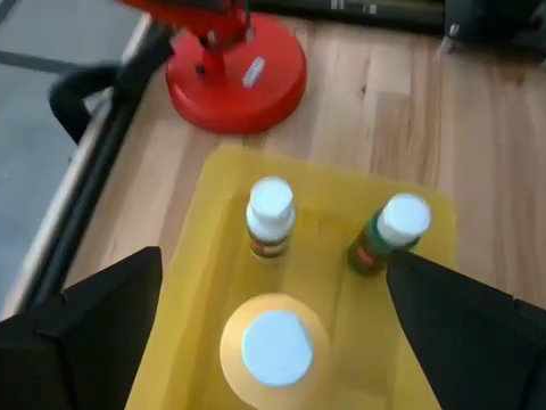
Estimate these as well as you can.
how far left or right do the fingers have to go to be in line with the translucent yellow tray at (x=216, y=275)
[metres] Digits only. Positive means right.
-0.034
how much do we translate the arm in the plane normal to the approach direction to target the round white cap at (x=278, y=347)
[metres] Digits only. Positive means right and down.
[+0.003, +0.039]
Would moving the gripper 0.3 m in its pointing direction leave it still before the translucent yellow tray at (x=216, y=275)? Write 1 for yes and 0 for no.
0
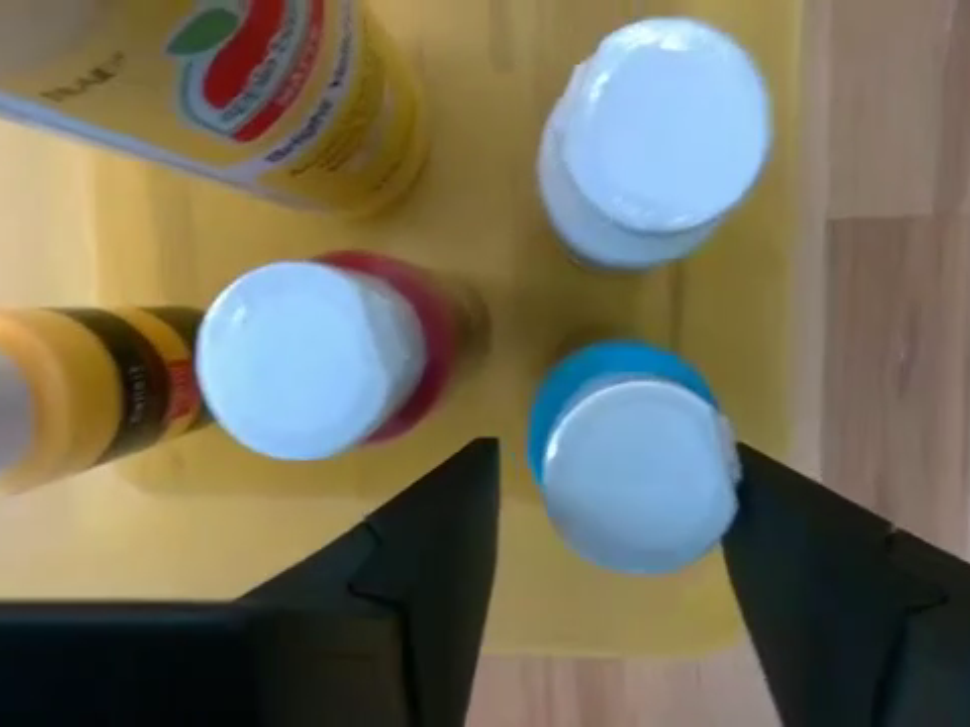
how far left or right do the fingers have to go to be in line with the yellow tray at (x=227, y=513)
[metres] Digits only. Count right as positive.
-0.107
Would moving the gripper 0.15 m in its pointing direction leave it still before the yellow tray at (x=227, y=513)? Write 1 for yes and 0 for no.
0
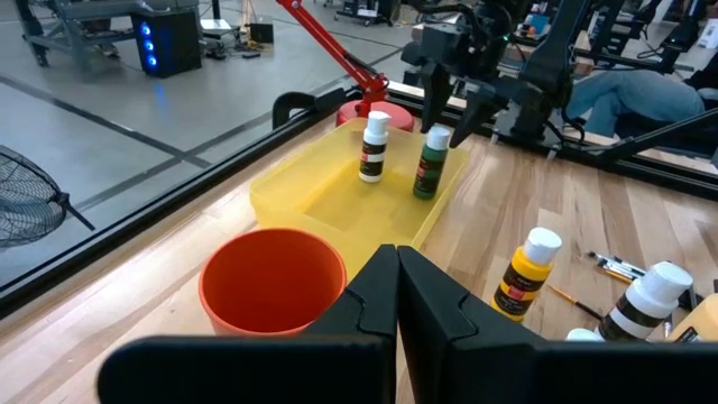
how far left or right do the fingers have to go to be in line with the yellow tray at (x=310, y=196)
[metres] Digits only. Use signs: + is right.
-0.081
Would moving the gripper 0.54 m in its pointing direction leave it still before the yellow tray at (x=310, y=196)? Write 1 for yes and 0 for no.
0
